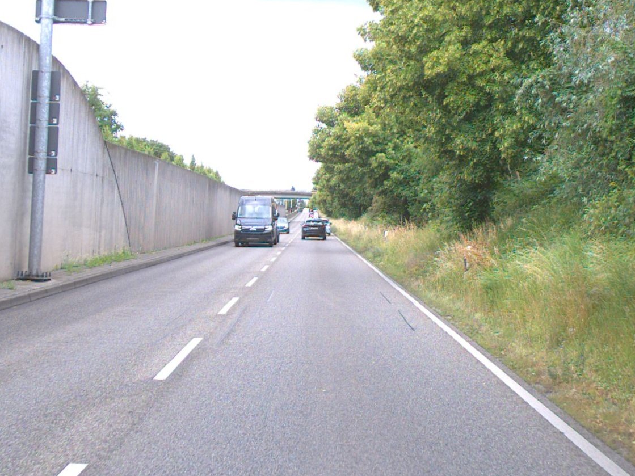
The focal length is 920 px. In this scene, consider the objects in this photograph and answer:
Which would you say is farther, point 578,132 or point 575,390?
point 578,132

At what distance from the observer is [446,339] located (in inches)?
465

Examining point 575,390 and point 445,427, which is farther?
point 575,390

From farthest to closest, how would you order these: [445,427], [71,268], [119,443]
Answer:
[71,268]
[445,427]
[119,443]

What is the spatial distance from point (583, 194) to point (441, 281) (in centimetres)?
327

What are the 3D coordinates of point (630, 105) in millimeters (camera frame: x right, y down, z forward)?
(5363, -2154, 15528)

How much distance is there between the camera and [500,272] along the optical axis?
15.1 meters

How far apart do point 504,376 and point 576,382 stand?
848mm

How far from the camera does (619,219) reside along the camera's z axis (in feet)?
49.2

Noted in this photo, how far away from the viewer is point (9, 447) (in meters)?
6.16

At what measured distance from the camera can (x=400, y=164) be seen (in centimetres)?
4010

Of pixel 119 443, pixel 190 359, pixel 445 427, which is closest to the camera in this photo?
pixel 119 443

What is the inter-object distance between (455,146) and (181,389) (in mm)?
14351

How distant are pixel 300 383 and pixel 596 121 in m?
9.55

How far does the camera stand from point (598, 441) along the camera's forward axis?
648 centimetres

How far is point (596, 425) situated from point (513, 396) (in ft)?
3.80

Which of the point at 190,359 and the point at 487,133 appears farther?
the point at 487,133

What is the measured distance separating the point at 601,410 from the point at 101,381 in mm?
4491

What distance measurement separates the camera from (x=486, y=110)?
21.6 metres

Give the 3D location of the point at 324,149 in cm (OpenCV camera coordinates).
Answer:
(33, -397, 4302)

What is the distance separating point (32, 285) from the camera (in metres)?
17.7

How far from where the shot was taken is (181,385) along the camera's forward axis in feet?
27.8

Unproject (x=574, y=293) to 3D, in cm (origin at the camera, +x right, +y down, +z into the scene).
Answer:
(314, 64, 1114)
